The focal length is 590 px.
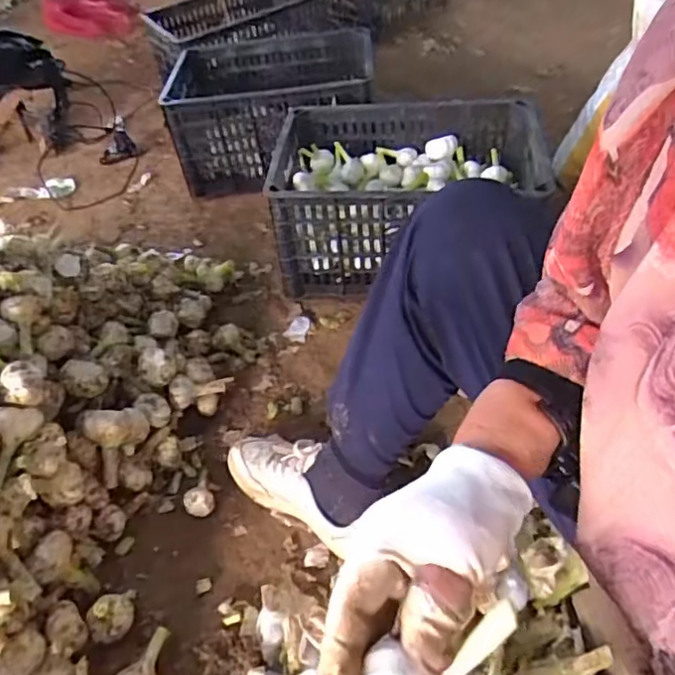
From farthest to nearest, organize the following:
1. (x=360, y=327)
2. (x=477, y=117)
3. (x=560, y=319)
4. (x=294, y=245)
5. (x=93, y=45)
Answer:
(x=93, y=45) → (x=477, y=117) → (x=294, y=245) → (x=360, y=327) → (x=560, y=319)

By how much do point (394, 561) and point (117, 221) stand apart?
126.5cm

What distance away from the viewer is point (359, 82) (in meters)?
1.189

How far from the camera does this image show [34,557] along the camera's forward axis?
0.674 m

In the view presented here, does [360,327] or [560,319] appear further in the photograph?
[360,327]

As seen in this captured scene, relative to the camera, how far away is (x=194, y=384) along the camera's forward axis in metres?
0.900

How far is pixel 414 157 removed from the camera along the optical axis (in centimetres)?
113.8

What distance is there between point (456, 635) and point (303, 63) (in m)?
1.421

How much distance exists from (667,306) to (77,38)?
8.448ft

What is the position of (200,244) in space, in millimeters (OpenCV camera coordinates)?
(-296, -200, 1273)

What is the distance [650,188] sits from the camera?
28.4cm

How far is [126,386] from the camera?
89.1 centimetres

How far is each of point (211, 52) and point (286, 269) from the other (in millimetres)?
767

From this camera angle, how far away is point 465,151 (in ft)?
3.726

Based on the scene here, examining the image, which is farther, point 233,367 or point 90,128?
point 90,128

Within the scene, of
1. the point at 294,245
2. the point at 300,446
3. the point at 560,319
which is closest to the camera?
the point at 560,319

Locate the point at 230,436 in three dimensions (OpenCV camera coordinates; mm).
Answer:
(-165, 153, 917)

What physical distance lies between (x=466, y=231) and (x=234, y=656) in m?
0.521

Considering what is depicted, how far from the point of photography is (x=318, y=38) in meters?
1.454

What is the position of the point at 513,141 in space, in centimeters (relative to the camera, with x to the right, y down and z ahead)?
(32.3, -35.9, 108.5)

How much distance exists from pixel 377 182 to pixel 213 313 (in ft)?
1.285

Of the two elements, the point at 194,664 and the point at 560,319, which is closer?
the point at 560,319

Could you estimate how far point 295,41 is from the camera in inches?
58.32
